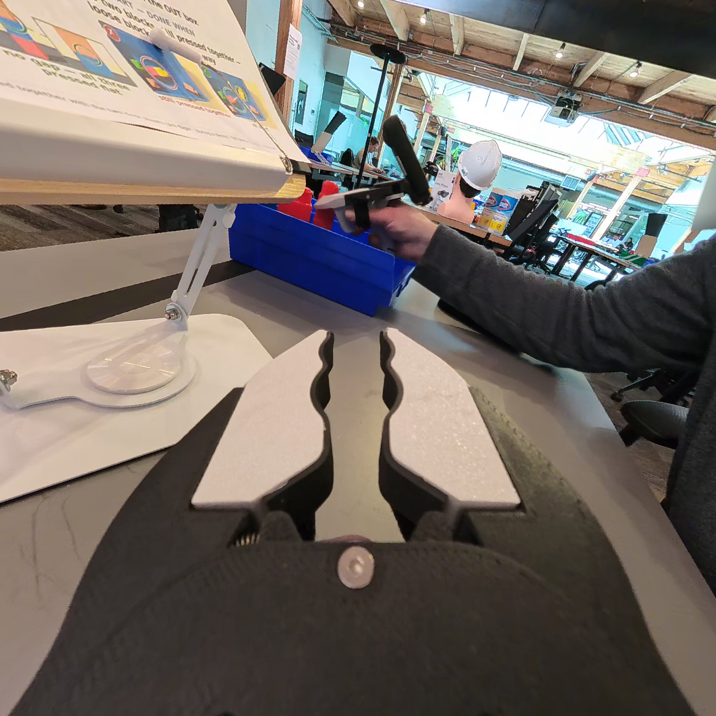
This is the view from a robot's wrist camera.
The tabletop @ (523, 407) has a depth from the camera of 37.5 centimetres.
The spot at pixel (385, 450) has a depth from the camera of 7.4 centimetres.
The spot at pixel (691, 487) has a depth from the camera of 28.2 centimetres.
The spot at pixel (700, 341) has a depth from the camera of 36.9 centimetres.
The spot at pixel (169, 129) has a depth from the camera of 15.3 centimetres.
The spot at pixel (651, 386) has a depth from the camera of 255.2 centimetres.
